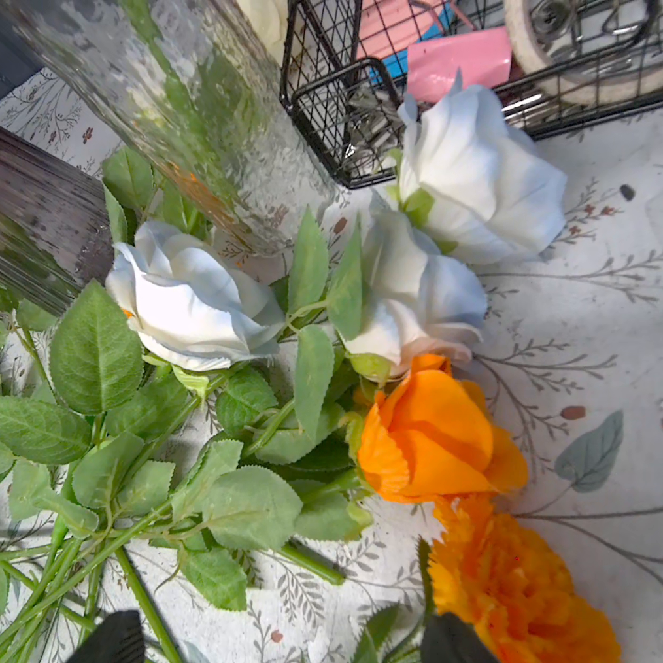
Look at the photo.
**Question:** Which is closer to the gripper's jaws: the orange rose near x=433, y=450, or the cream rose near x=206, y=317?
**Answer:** the orange rose

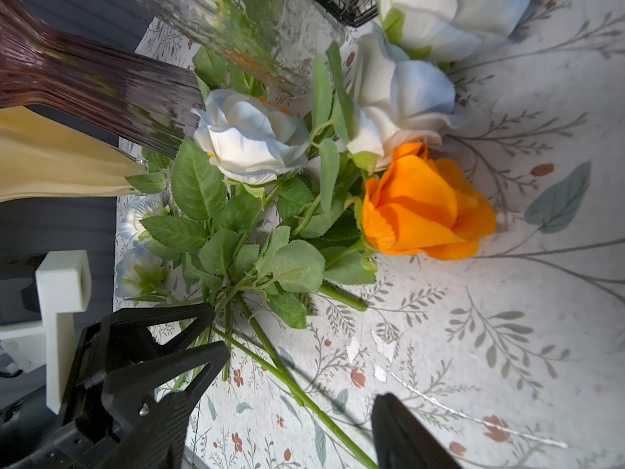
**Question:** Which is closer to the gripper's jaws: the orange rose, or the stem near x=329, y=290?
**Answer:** the orange rose

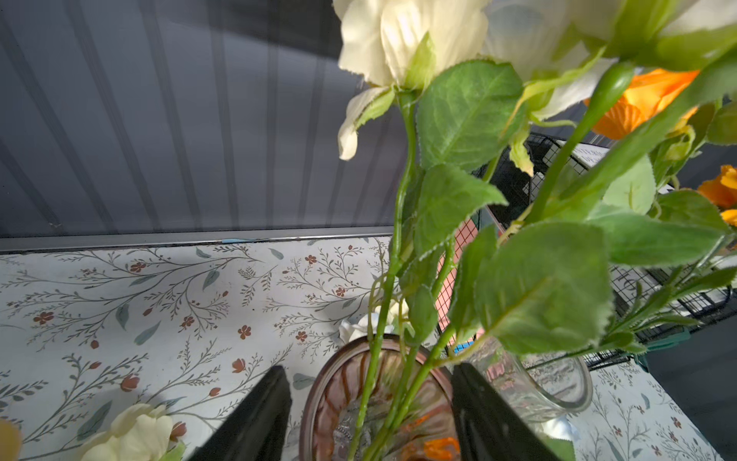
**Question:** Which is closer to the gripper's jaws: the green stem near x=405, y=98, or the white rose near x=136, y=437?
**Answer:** the green stem

